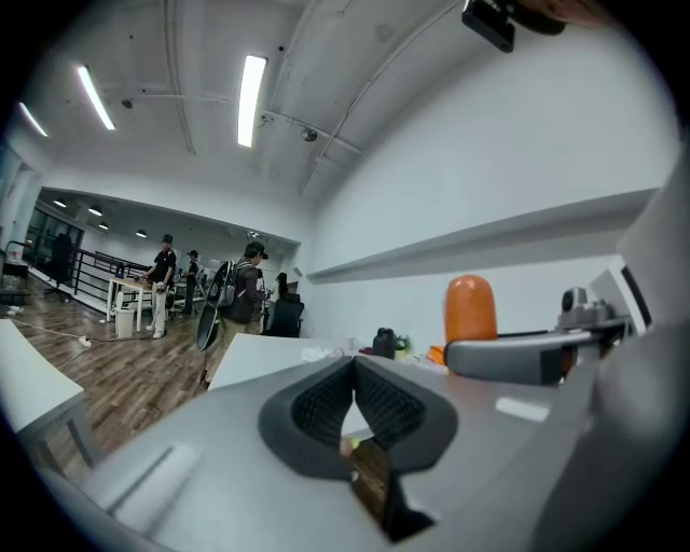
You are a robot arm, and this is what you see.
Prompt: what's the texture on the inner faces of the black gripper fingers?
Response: They have a fine grid-like, bumpy texture.

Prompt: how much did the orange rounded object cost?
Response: Can't tell, the photo doesn't show its price.

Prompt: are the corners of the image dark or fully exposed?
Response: The corners are dark, with a round fisheye-style vignette around the view.

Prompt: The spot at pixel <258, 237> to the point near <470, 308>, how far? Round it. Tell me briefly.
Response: Straight line: 517 cm.

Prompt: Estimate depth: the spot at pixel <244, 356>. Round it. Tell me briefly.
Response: The depth is 67 cm.

